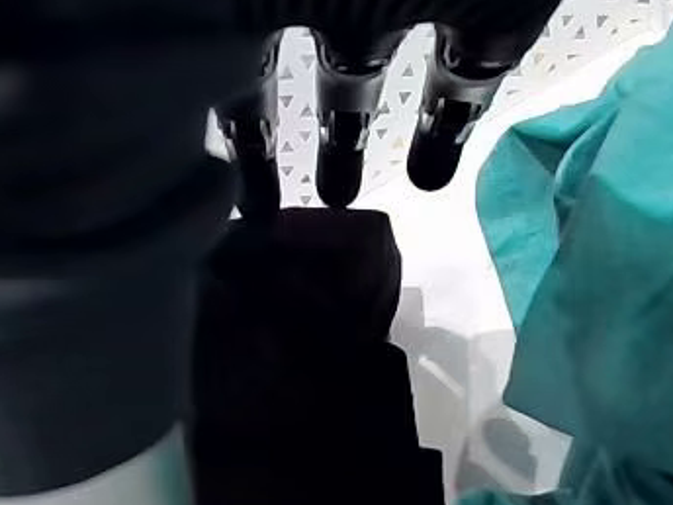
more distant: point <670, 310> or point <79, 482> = point <670, 310>
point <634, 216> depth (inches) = 5
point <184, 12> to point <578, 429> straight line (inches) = 6
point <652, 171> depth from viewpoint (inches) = 5
